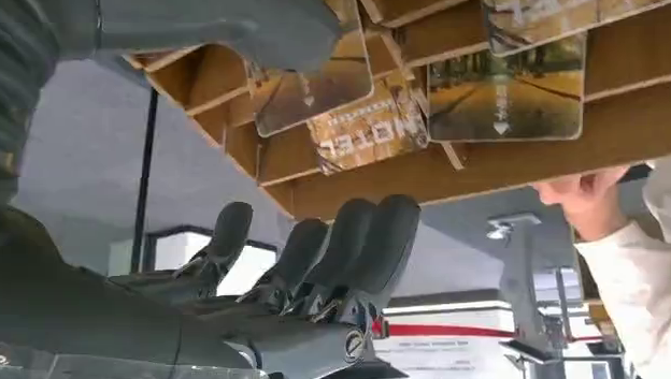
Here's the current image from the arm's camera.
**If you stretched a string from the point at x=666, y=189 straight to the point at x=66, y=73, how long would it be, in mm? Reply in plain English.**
The straight-line distance between the point at x=666, y=189 and the point at x=66, y=73 is 1676 millimetres.

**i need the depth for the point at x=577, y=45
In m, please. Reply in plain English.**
Along the camera's viewing axis, the point at x=577, y=45 is 0.177 metres out.

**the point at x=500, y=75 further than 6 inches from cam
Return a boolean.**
True

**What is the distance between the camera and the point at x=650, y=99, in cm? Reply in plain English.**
The point at x=650, y=99 is at a depth of 19.1 centimetres.

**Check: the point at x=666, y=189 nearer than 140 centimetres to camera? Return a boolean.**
True

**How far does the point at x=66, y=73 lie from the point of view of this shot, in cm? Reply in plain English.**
Measured from the camera, the point at x=66, y=73 is 154.1 centimetres away.

